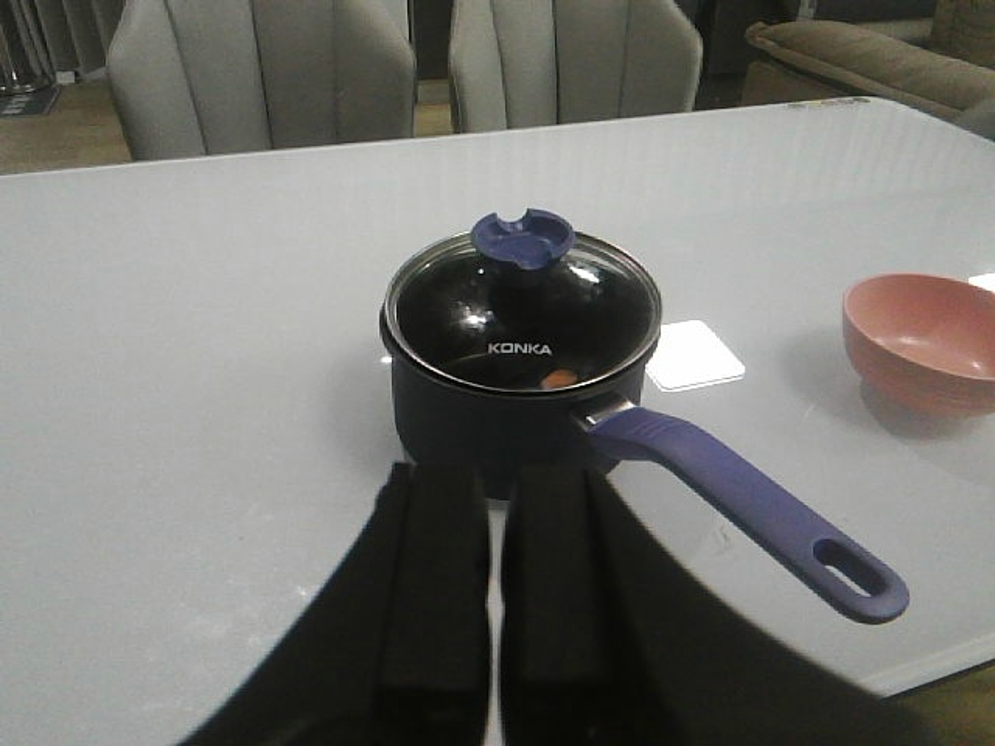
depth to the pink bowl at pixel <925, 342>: 575 mm
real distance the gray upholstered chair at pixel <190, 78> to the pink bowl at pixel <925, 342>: 1160 mm
